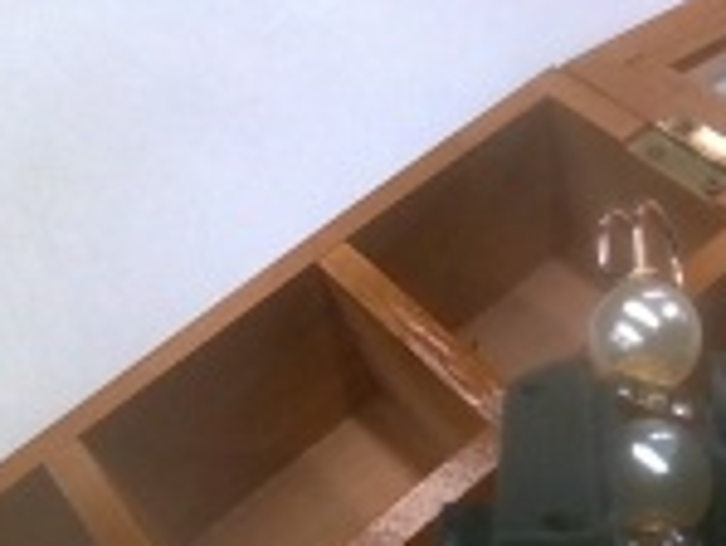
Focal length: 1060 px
Estimate the distance that separates the small brass hinge seen at (689, 158) and the wooden box seen at (255, 509).
A. 12.2 centimeters
B. 39.9 centimeters
C. 22.1 centimeters
D. 6.8 centimeters
A. 12.2 centimeters

I want to know how far the small brass hinge seen at (689, 158) is from the camera.
A. 20.8 centimeters
B. 50.5 centimeters
C. 13.4 centimeters
D. 32.4 centimeters
A. 20.8 centimeters

Does the surface at (494, 12) or the surface at (523, 465) sit farther from the camera?
A. the surface at (523, 465)
B. the surface at (494, 12)
B. the surface at (494, 12)

In the actual world, the surface at (494, 12) is how far from the surface at (338, 90)?
A. 5.5 centimeters
B. 3.9 centimeters
A. 5.5 centimeters

Would the wooden box seen at (255, 509) be farther from the viewpoint than the surface at (21, 90)?
A. No
B. Yes
A. No

